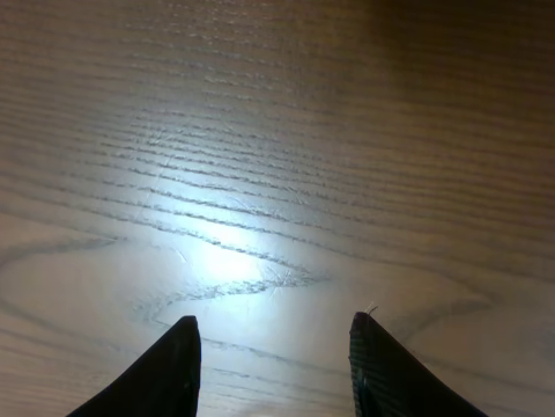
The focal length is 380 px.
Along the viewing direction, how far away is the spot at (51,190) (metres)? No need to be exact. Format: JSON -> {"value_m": 0.18}
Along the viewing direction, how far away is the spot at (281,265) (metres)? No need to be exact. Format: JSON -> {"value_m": 0.19}
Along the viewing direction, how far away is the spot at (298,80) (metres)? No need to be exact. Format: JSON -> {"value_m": 0.16}
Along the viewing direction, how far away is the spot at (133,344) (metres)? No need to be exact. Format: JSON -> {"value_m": 0.22}
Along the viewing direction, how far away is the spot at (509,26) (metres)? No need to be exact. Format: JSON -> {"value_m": 0.15}
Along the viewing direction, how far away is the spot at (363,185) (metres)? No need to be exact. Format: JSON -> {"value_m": 0.17}
